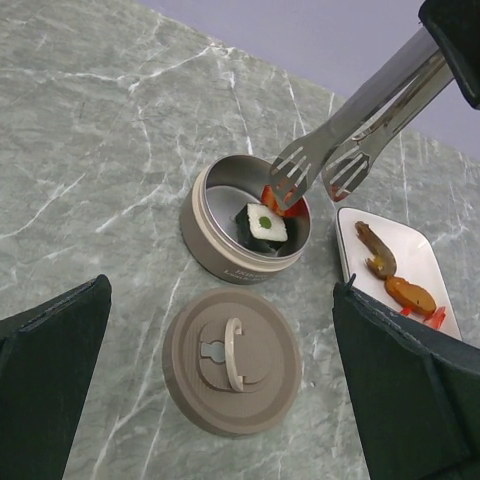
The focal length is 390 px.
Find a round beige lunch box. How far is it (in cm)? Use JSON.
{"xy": [233, 182], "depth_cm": 38.8}
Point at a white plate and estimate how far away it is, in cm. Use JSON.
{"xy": [418, 265], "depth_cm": 47.6}
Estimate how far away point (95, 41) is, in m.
0.422
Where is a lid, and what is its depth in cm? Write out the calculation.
Location: (231, 364)
Edge pixels: (205, 293), (256, 432)
Apparent span = sqrt((256 - 205)**2 + (432 - 293)**2) = 148 px
True span ~ 11.2 cm
Distance = focal length * true span / apparent span = 390 * 11.2 / 148 = 29.5 cm
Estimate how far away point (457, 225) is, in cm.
61.0
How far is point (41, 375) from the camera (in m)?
0.099
